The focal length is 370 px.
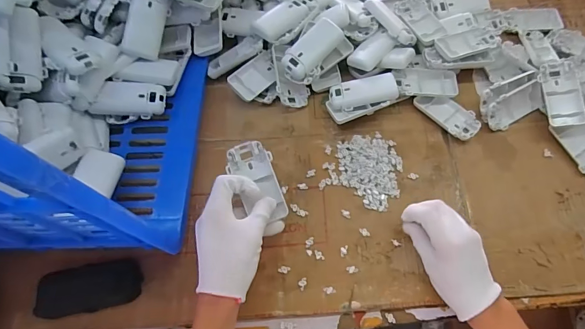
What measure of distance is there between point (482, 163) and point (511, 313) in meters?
0.19

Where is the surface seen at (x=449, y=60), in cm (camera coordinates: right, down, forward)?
(22.3, -14.6, 49.2)

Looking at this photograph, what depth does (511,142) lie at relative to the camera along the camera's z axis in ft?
1.57

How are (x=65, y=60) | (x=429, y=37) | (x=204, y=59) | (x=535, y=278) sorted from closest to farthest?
(x=535, y=278), (x=65, y=60), (x=429, y=37), (x=204, y=59)

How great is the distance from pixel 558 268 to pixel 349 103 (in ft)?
1.09

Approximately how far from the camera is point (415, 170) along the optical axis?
0.48 m

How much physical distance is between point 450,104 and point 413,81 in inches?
2.49

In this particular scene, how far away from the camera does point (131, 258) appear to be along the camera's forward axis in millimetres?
474

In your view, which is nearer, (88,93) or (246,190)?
(246,190)

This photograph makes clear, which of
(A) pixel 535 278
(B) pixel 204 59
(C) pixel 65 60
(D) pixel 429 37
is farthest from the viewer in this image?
(B) pixel 204 59

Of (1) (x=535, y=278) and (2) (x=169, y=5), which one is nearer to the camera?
(1) (x=535, y=278)

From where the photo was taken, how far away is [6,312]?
1.527ft

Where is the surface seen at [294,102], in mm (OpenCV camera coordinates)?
(5, -91, 531)

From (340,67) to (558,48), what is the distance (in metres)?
0.33

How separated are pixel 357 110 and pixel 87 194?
0.33m

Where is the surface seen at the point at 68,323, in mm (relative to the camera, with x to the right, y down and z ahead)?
(-256, 184, 459)

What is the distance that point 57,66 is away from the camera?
46.3 centimetres

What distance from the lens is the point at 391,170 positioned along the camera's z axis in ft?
1.58

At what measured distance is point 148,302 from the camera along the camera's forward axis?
45.5 centimetres

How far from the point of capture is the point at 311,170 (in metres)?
0.50

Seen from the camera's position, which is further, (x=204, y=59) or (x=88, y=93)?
(x=204, y=59)

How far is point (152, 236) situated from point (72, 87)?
0.691 feet

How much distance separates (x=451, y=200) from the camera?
1.515 feet
